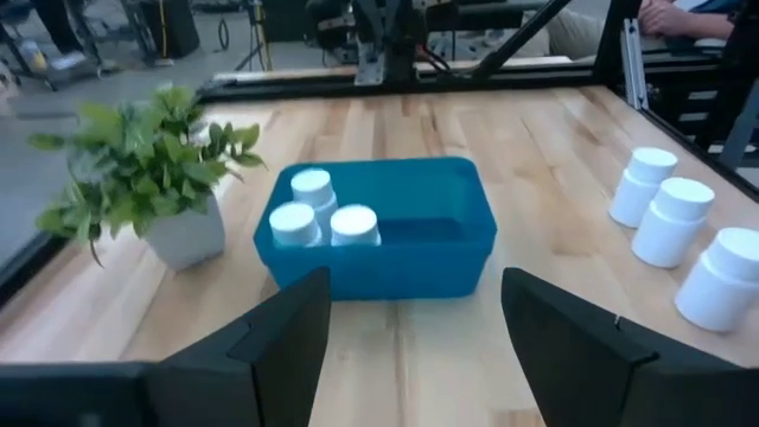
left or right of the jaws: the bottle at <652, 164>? right
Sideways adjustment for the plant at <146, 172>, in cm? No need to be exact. 19 centimetres left
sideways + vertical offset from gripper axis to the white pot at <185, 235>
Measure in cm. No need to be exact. 19 centimetres left / 8 centimetres down
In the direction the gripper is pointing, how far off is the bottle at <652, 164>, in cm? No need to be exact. 27 centimetres
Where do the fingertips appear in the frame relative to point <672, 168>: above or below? below
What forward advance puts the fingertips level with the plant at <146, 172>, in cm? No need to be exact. 19 centimetres
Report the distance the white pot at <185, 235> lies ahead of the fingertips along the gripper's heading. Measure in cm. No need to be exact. 22 centimetres
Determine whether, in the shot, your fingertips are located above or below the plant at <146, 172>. below
